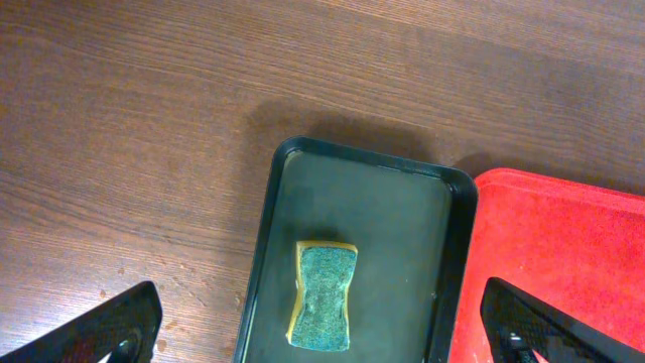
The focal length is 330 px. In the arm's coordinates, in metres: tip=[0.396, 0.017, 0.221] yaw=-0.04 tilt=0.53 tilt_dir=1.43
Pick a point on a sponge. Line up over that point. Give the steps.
Sponge: at (326, 258)
Where the gripper would land: (307, 233)
Offset right in the image ≈ 0.017 m
Offset up in the image ≈ -0.020 m
Image right, in the arm's axes = (cos(yaw), sin(yaw)) = (cos(-0.04), sin(-0.04)) = (0.999, -0.040)
Image up, in the arm's axes = (-sin(yaw), cos(yaw)) = (0.040, 0.999)
Move = offset right × image right + offset up × image up = 0.017 × (0.999, -0.040) + (-0.020) × (0.040, 0.999) = (0.016, -0.021) m
Target = tip + move = (0.396, 0.017) + (0.016, -0.021) = (0.412, -0.004) m
Length of the move = √(0.016² + (-0.021)²) = 0.026 m
Lined up already (within 0.02 m)? 0.026 ≥ 0.02, so no
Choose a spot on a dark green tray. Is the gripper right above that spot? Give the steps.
Dark green tray: at (384, 203)
Where the gripper would land: (307, 233)
Offset right in the image ≈ 0.077 m
Offset up in the image ≈ 0.031 m
Image right, in the arm's axes = (cos(yaw), sin(yaw)) = (cos(-0.04), sin(-0.04)) = (0.999, -0.040)
Image up, in the arm's axes = (-sin(yaw), cos(yaw)) = (0.040, 0.999)
Move = offset right × image right + offset up × image up = 0.077 × (0.999, -0.040) + 0.031 × (0.040, 0.999) = (0.078, 0.028) m
Target = tip + move = (0.396, 0.017) + (0.078, 0.028) = (0.474, 0.045) m
Length of the move = √(0.078² + 0.028²) = 0.083 m
Lined up (within 0.02 m)? 0.083 ≥ 0.02, so no
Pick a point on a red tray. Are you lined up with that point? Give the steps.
Red tray: at (558, 240)
Where the gripper would land: (307, 233)
Offset right in the image ≈ 0.265 m
Offset up in the image ≈ -0.006 m
Image right, in the arm's axes = (cos(yaw), sin(yaw)) = (cos(-0.04), sin(-0.04)) = (0.999, -0.040)
Image up, in the arm's axes = (-sin(yaw), cos(yaw)) = (0.040, 0.999)
Move = offset right × image right + offset up × image up = 0.265 × (0.999, -0.040) + (-0.006) × (0.040, 0.999) = (0.264, -0.017) m
Target = tip + move = (0.396, 0.017) + (0.264, -0.017) = (0.660, 0.000) m
Length of the move = √(0.264² + (-0.017)²) = 0.265 m
Lined up (within 0.02 m)? 0.265 ≥ 0.02, so no
